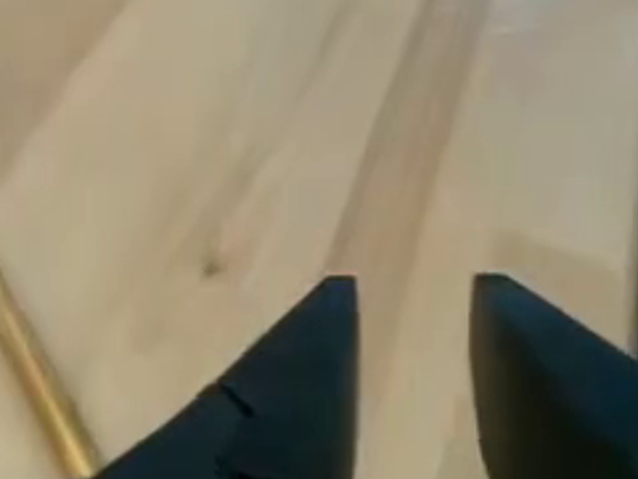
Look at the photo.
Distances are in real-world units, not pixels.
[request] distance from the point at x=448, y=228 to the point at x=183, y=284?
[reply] 8.5 cm
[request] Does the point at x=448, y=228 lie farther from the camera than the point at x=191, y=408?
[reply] Yes
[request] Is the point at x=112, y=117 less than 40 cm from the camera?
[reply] Yes
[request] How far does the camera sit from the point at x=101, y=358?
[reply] 21.9 cm
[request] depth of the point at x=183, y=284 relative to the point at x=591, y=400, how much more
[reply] 16.4 cm
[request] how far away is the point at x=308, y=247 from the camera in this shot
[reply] 25.2 cm
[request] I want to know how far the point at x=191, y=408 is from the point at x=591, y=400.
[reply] 3.3 cm
